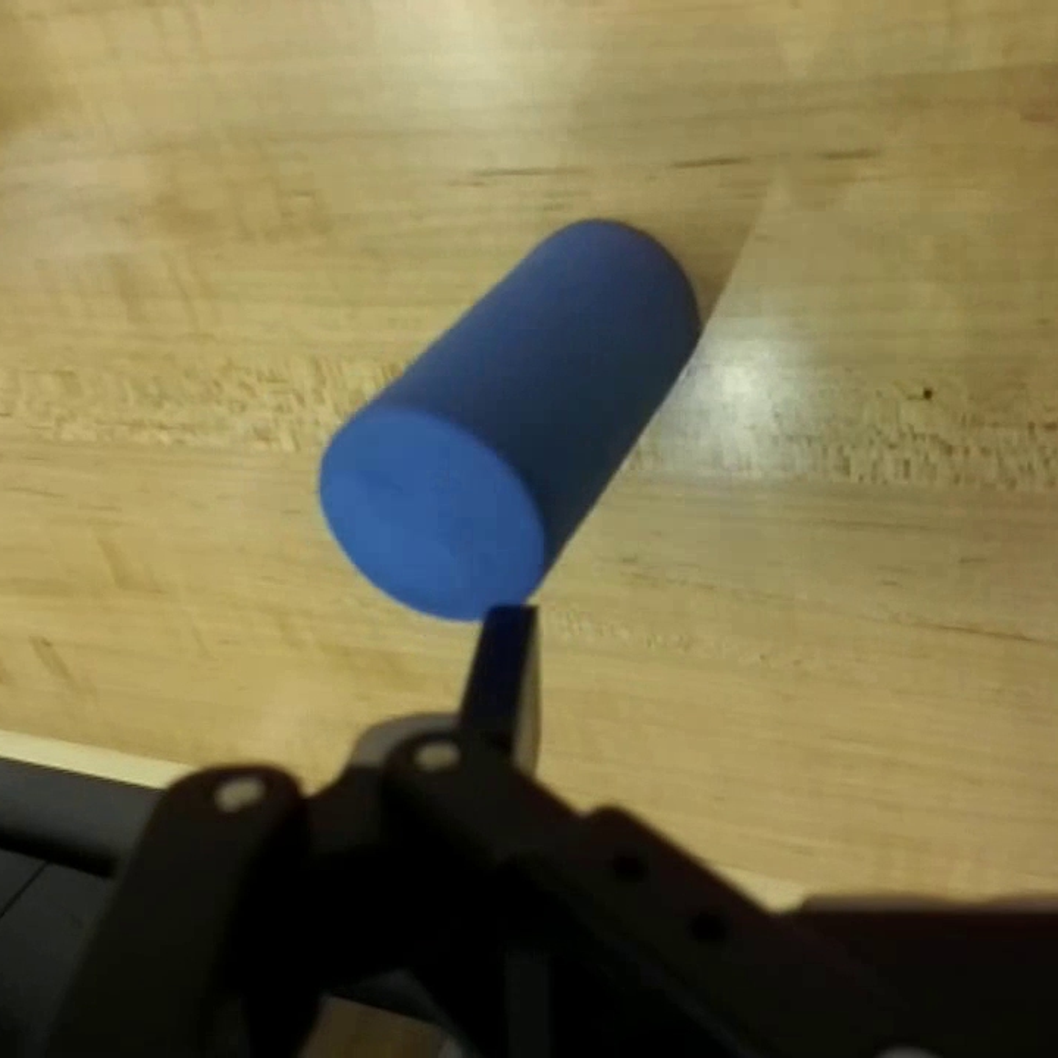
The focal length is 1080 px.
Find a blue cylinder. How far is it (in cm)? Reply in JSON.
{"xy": [470, 465], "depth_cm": 14.5}
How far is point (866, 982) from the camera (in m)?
0.07
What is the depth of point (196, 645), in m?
0.33
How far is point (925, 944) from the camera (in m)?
0.09
